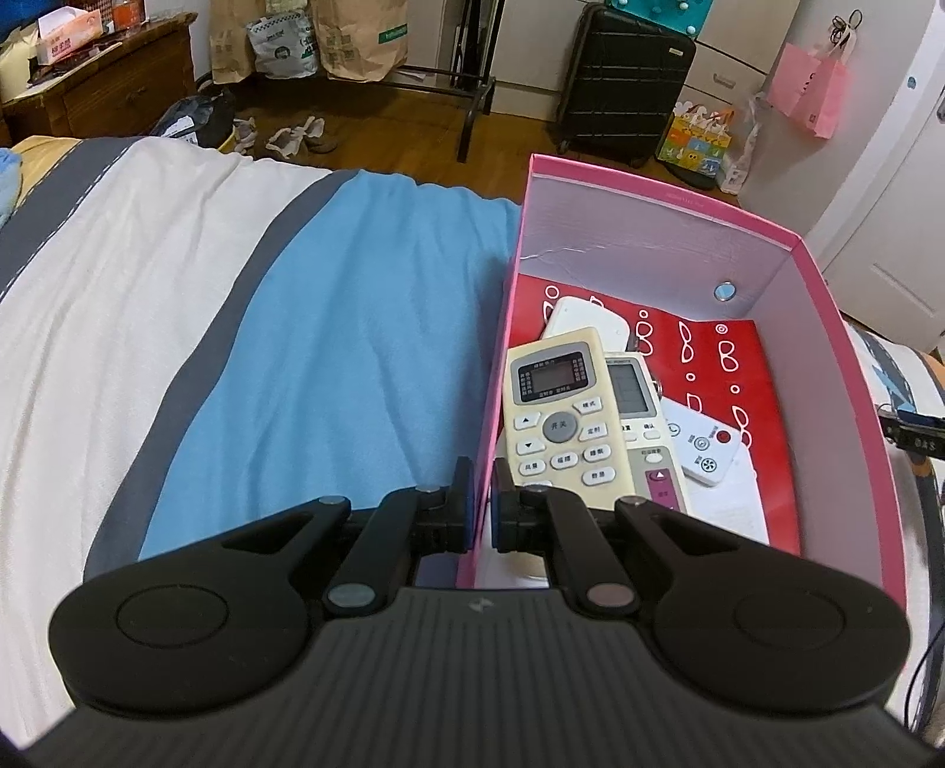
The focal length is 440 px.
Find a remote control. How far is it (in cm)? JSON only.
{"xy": [559, 406], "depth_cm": 20.4}
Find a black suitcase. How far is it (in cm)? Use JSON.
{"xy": [628, 70], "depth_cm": 106.0}
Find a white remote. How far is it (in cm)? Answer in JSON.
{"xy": [707, 443], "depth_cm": 22.4}
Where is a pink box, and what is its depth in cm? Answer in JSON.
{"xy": [615, 233], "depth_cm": 27.8}
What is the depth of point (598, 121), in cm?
122.5
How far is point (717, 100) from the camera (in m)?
1.239
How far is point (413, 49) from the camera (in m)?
1.268
